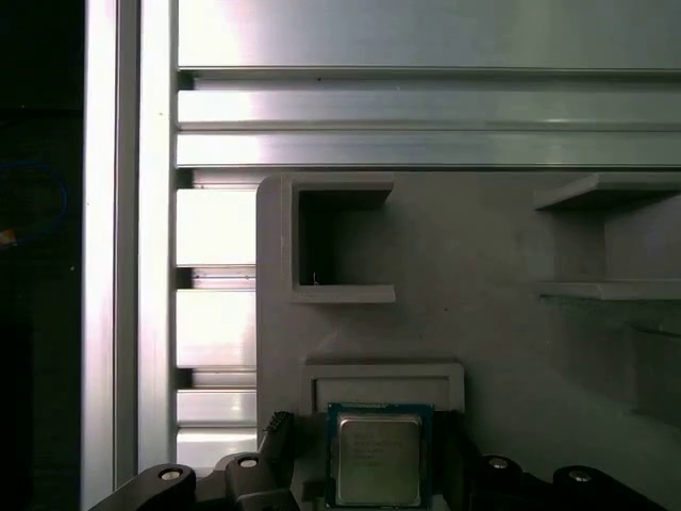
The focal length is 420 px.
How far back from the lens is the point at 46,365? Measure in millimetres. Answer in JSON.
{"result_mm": 1006}
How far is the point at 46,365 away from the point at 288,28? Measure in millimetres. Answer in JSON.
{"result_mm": 1134}
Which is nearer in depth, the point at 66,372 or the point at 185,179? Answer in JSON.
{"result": "point at 185,179"}
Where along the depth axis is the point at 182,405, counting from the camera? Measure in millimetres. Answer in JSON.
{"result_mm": 168}
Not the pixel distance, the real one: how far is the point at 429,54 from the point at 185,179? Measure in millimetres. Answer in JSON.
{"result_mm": 112}
